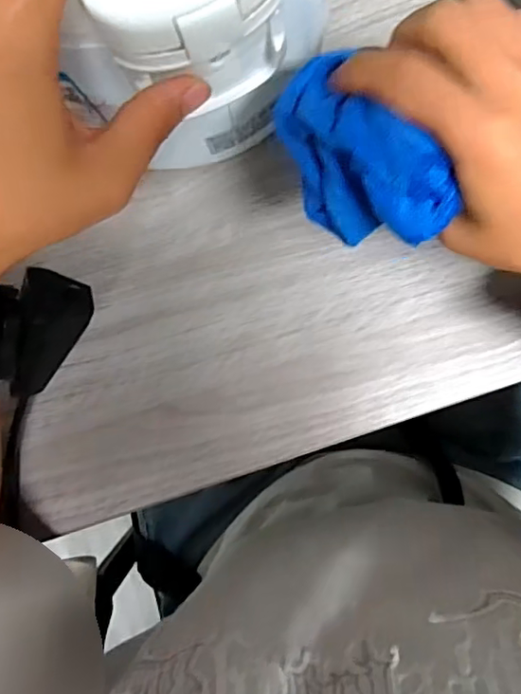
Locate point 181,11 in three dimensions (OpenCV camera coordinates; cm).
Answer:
(-2.6, -11.2, 18.5)

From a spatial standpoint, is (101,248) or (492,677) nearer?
(492,677)

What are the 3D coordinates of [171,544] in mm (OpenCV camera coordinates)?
(-82, 188, 556)

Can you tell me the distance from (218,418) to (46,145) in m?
0.22

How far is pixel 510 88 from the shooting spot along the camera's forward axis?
7.71 inches

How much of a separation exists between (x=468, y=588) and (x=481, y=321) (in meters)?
0.17

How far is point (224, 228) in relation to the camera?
374 millimetres

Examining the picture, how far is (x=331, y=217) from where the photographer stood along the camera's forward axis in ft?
0.83

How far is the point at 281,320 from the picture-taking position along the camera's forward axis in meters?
0.37

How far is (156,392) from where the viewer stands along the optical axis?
1.244ft

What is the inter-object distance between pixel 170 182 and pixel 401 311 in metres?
0.18

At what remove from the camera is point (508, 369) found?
1.182 feet

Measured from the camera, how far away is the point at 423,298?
0.36m

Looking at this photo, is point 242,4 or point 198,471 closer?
point 242,4

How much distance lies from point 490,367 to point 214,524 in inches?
12.00

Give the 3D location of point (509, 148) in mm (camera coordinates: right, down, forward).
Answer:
(93, -74, 198)

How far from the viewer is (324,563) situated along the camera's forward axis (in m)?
0.33

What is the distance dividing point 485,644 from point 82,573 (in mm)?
240

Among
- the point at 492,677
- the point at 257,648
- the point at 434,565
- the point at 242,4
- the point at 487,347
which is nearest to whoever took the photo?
the point at 242,4

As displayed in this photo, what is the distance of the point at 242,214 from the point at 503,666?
28.8 cm

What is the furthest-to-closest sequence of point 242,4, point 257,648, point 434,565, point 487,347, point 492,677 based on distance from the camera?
1. point 487,347
2. point 434,565
3. point 257,648
4. point 492,677
5. point 242,4

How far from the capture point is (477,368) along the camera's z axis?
364mm

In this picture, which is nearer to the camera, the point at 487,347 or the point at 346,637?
the point at 346,637
